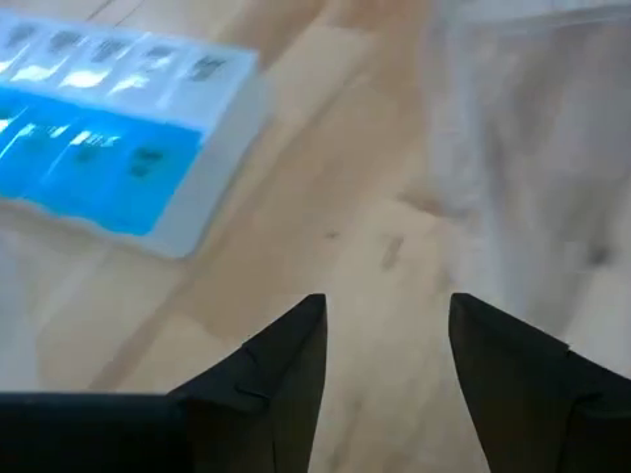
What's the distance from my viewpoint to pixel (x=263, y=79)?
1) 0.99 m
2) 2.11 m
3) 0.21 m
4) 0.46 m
3)
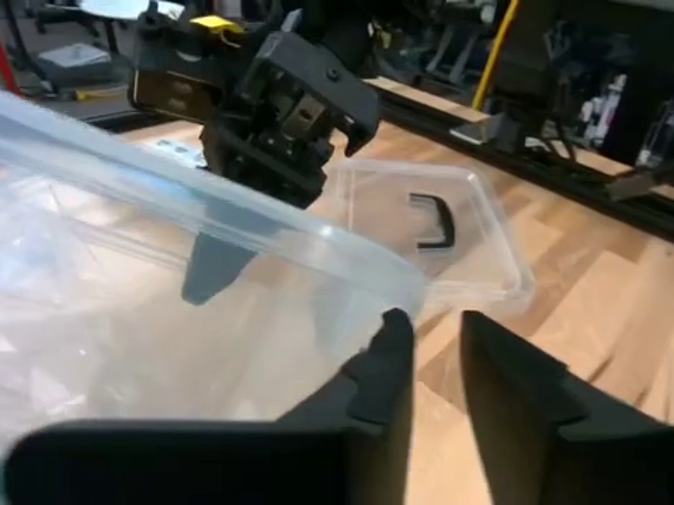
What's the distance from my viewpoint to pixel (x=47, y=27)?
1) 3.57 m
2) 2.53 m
1)
